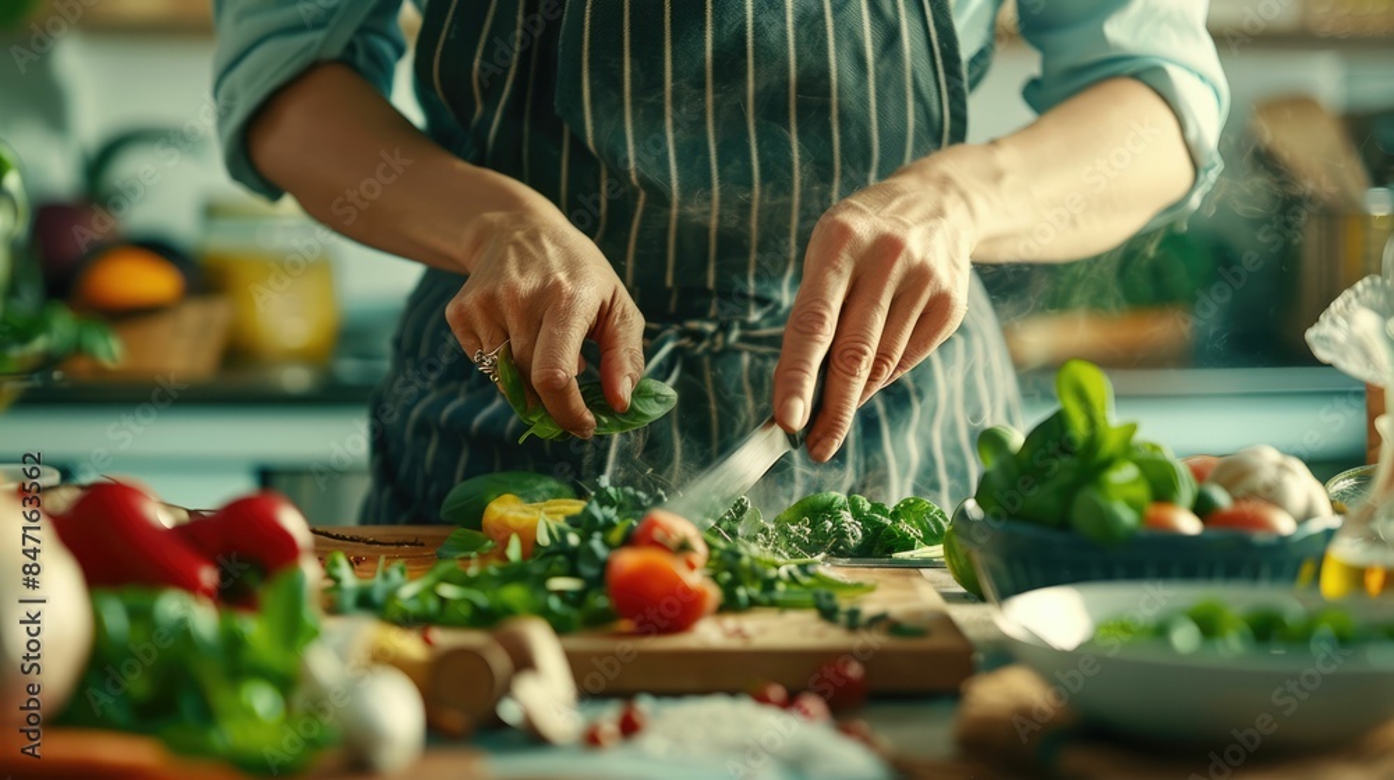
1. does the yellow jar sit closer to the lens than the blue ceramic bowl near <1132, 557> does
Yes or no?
no
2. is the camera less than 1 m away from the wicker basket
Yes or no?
no
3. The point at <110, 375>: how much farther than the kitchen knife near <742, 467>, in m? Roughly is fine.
1.1 m
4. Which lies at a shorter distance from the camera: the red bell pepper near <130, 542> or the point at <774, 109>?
the red bell pepper near <130, 542>
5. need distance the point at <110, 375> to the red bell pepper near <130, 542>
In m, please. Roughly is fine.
1.4 m
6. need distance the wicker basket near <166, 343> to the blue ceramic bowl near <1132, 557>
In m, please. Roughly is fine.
1.5 m
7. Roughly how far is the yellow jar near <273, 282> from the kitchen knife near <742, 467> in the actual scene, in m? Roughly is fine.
1.3 m
